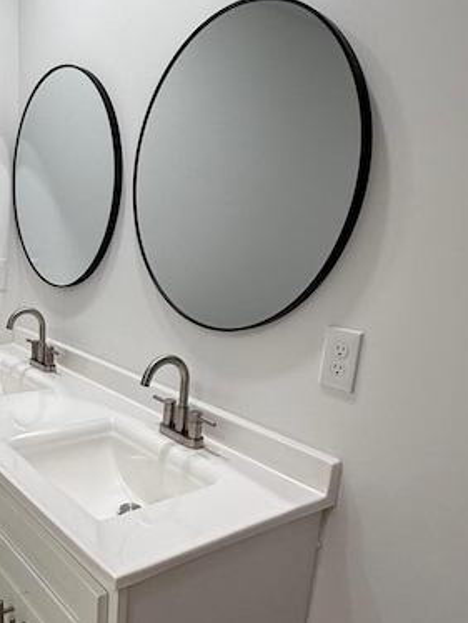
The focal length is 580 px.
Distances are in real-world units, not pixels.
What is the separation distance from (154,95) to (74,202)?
47 centimetres

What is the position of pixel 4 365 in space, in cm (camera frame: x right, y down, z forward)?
(-85, 20, 200)

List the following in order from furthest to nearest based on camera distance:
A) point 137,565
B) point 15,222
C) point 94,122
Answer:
point 15,222 > point 94,122 > point 137,565

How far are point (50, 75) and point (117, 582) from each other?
173 centimetres

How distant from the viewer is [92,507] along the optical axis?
1.38m

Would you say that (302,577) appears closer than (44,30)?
Yes

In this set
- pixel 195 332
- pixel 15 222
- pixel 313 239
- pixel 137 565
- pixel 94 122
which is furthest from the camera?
pixel 15 222

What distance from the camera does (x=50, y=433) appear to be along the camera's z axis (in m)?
1.35

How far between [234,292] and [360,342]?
1.09 ft

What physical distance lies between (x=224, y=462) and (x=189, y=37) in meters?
1.04

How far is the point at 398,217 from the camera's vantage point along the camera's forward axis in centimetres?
115

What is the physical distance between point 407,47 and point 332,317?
49 centimetres

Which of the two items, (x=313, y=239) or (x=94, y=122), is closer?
(x=313, y=239)

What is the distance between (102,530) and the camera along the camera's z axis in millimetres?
956

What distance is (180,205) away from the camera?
1522mm

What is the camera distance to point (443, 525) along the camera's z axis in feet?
3.53

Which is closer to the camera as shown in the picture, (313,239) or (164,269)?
(313,239)

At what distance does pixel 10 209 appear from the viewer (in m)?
2.20

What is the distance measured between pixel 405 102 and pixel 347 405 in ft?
1.85

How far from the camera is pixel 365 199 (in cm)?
120

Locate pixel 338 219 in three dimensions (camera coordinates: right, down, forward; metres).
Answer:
(0.19, -0.17, 1.20)

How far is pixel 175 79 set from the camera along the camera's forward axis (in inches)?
60.3

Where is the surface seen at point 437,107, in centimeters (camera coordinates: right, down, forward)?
(33, -33, 111)
